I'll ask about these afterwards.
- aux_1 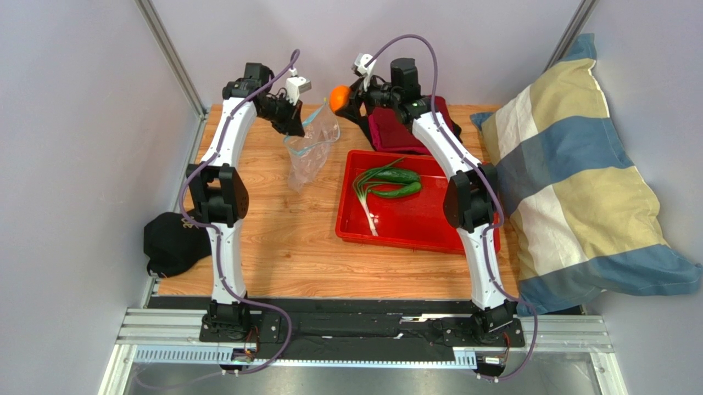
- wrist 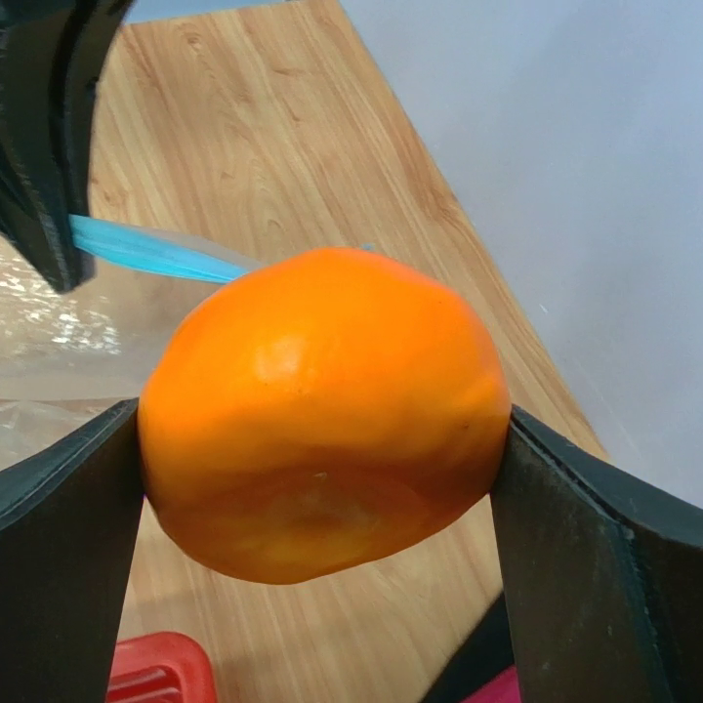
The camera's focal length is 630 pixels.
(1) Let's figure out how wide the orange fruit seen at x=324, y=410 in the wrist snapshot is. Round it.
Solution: Approx. 0.07 meters.
